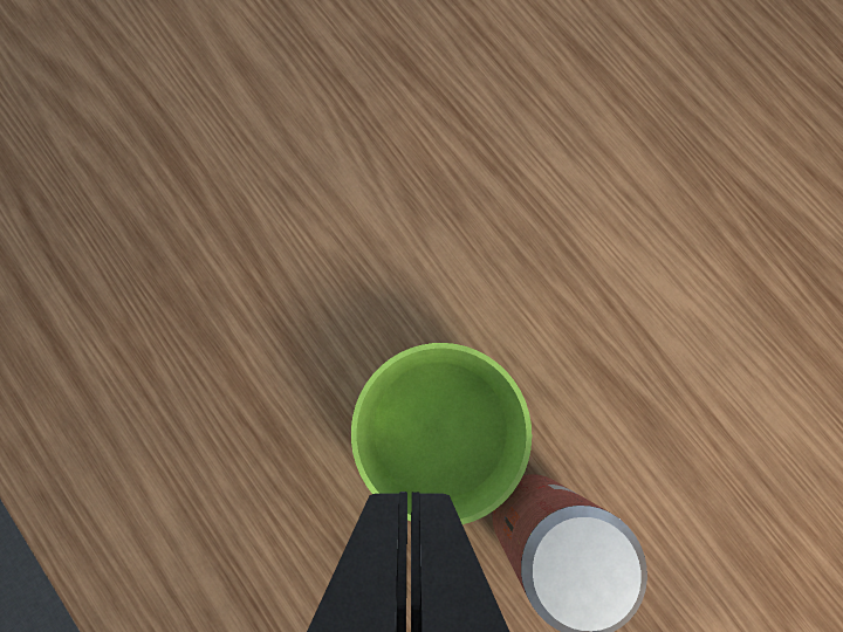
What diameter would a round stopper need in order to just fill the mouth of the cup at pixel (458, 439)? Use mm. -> 92 millimeters
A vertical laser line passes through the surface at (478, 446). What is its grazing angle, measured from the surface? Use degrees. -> 90°
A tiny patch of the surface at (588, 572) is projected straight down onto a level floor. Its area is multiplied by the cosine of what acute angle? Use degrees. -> 0°
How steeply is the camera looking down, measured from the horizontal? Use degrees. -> 81°
